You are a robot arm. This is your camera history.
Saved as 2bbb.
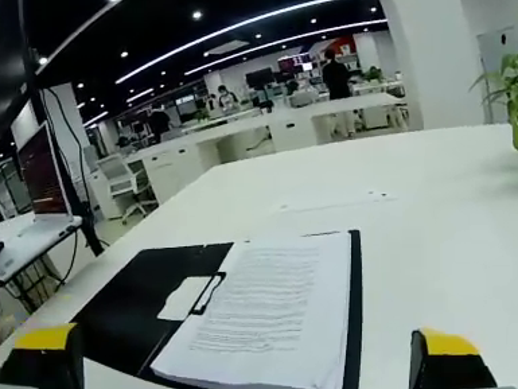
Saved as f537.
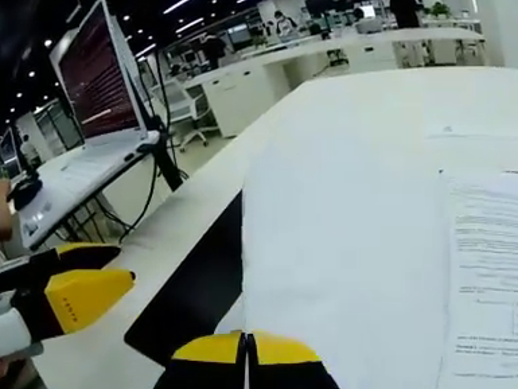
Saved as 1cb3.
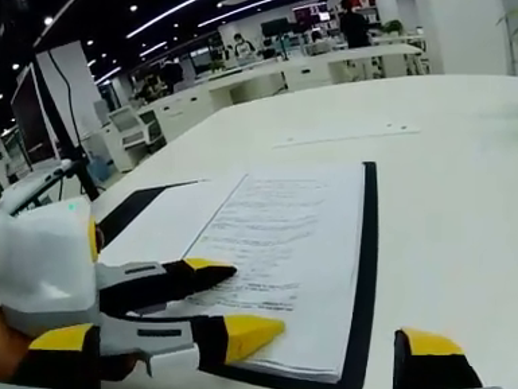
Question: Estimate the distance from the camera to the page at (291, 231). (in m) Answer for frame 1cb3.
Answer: 0.29

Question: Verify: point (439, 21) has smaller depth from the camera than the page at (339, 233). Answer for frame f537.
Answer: nope

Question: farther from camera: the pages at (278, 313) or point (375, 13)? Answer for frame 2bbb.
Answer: point (375, 13)

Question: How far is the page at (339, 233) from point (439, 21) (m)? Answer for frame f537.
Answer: 5.14

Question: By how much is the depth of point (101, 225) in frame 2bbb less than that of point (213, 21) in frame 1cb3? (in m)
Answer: 2.01

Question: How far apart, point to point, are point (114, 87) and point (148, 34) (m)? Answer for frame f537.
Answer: 5.78

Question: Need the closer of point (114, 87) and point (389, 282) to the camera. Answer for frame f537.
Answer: point (389, 282)

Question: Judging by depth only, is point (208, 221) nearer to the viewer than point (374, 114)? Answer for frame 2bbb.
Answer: yep

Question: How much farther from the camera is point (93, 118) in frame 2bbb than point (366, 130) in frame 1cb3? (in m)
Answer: 4.66

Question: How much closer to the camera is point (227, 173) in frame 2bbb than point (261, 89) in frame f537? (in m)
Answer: 1.35

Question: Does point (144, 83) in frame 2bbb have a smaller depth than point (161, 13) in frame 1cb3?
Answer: nope

